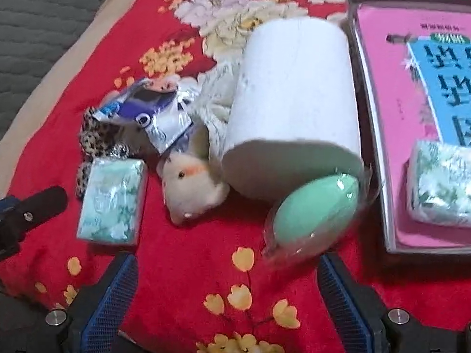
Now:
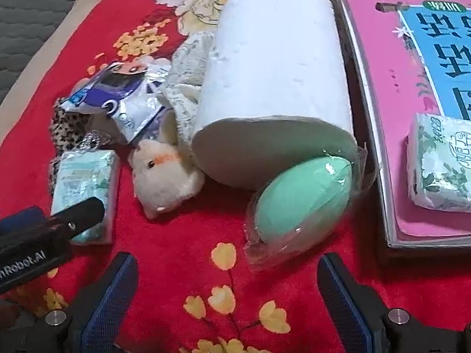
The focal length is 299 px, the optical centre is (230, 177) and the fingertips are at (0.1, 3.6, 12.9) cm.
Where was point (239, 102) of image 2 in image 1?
[265, 125]
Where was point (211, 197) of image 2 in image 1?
[235, 206]
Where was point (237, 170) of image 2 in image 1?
[259, 183]
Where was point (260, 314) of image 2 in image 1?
[273, 311]
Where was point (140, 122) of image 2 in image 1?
[171, 136]
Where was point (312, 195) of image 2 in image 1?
[324, 207]
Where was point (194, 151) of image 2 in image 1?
[224, 165]
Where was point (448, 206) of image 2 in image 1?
[441, 220]
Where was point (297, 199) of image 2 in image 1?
[310, 209]
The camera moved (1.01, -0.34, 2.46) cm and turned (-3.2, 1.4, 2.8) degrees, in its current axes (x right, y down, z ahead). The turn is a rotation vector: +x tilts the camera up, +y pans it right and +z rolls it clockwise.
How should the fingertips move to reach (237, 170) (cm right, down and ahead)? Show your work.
Same point in image 1: (259, 183)
Lens distortion: small
Corrected for the turn = (259, 183) rotated by (3.2, -1.4, -2.8) degrees = (252, 165)
Parallax in x = 252 - 237 = 15 px
Pixels from centre = 252 - 230 = 22 px
Depth = (focal length · move right - pixels from centre · move ahead) / parallax = (299 · 1.01 - 22 · 2.46) / 15 = (301.99 - 54.12) / 15 = 247.87 / 15 = 16.5 cm
Right of the camera = (x - centre x) · depth / focal length = (237 - 230) · 16.5 / 299 = 0.4 cm
Down from the camera = (y - centre y) · depth / focal length = (170 - 177) · 16.5 / 299 = -0.4 cm
Offset = (right, down, depth) - fingertips = (0.4, -0.4, 16.5) - (0.1, 3.6, 12.9) = (0.3, -4.0, 3.6) cm
Between the fingers? no
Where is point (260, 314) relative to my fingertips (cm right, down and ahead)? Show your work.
Same point in image 1: (273, 311)
Lens distortion: large, but it has little effect on this depth
Corrected for the turn = (273, 311) rotated by (3.2, -1.4, -2.8) degrees = (271, 289)
Parallax in y = 289 - 314 = -25 px
Pixels from centre = 289 - 177 = 112 px
Depth = (focal length · move down - pixels from centre · move ahead) / parallax = (299 · (-0.34) - 112 · 2.46) / (-25) = (-101.66 - 275.52) / (-25) = -377.18 / (-25) = 15.1 cm
Right of the camera ≈ 1.6 cm
Down from the camera ≈ 7.5 cm
Offset = (right, down, depth) - fingertips = (1.6, 7.5, 15.1) - (0.1, 3.6, 12.9) = (1.5, 3.9, 2.2) cm
Between the fingers? no
